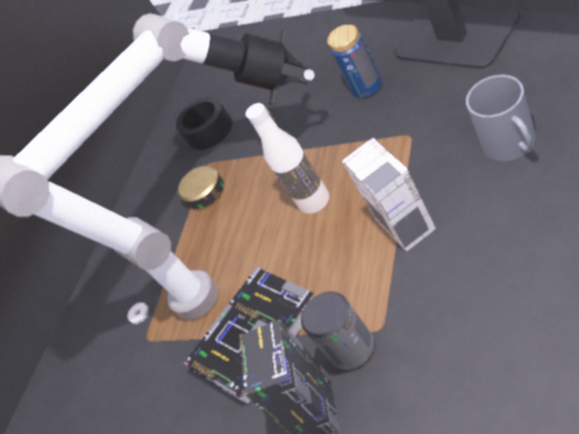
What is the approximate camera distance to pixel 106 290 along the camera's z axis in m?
1.446

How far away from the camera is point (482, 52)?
54.56 inches

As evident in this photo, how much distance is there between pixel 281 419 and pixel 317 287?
278 millimetres

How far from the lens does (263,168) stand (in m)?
1.465

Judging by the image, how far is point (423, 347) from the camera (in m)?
1.079

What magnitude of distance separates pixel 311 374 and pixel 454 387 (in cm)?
19.9

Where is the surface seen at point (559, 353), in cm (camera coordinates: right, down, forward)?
(36.2, 18.3, 98.2)

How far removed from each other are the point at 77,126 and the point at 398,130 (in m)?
0.568

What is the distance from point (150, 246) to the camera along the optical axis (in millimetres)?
1179

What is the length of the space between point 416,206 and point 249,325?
32.4 centimetres

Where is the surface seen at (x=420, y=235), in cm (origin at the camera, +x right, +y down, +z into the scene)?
(20.8, 3.0, 118.8)

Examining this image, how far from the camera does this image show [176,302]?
129.7cm

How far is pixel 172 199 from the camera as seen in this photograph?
1.526 metres

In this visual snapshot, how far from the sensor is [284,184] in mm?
1288

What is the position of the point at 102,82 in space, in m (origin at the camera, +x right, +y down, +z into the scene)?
(-0.271, -0.197, 1.140)

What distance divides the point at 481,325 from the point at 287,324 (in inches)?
11.87

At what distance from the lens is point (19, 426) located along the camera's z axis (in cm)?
133.1
